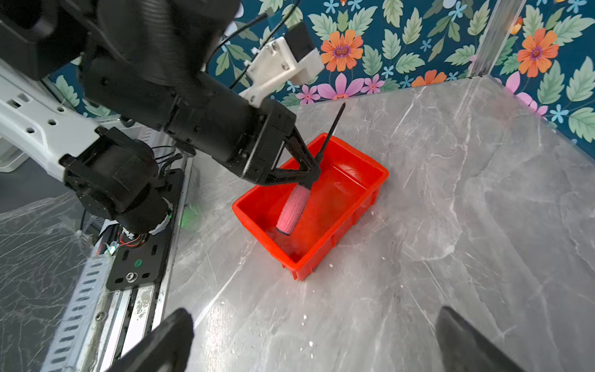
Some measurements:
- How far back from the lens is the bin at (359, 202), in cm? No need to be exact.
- 32 centimeters
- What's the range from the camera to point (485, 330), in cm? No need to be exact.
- 27 centimeters
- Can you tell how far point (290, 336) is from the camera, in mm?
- 293 millimeters
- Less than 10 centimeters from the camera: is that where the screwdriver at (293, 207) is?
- No
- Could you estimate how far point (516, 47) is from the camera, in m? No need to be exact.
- 0.50 meters
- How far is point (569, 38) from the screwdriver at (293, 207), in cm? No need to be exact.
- 57 centimeters
